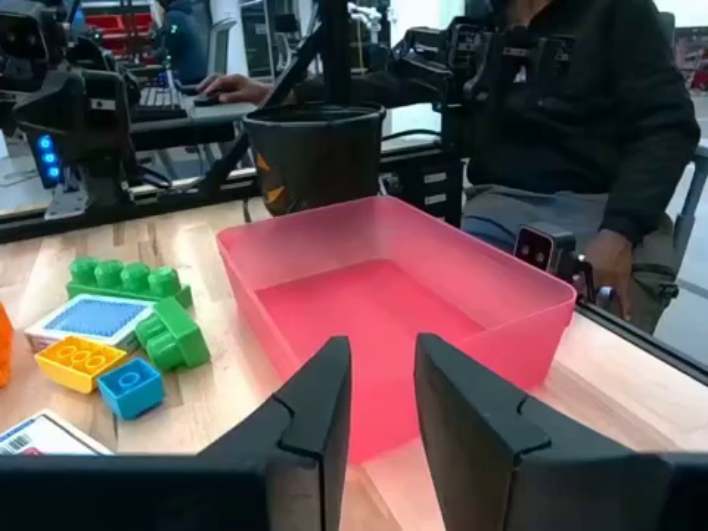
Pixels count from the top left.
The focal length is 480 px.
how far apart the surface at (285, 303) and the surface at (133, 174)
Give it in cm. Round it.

39 cm.

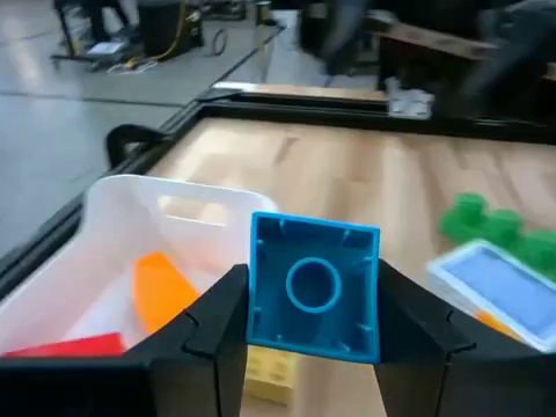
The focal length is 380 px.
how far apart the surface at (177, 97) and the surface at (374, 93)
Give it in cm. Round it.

272 cm.

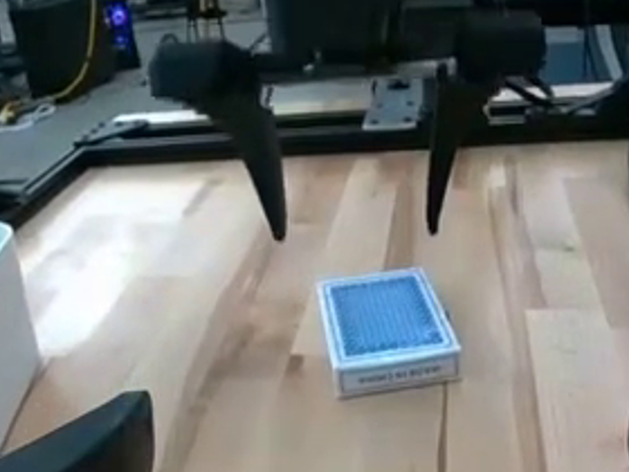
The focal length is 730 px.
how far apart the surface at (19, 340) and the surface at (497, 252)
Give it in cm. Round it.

30 cm.

